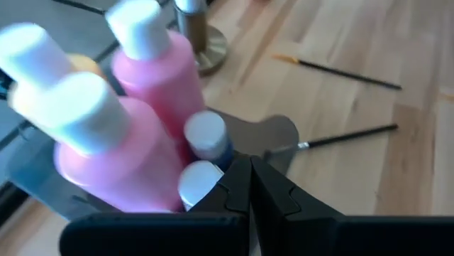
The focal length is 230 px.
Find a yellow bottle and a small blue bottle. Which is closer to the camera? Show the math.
Yellow bottle: pixel (35, 62), depth ≈ 11.1 cm
Small blue bottle: pixel (207, 136), depth ≈ 14.4 cm
Depths: 11.1 < 14.4
Closer: yellow bottle
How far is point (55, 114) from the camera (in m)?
0.086
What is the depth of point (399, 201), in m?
0.211
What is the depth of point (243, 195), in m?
0.068
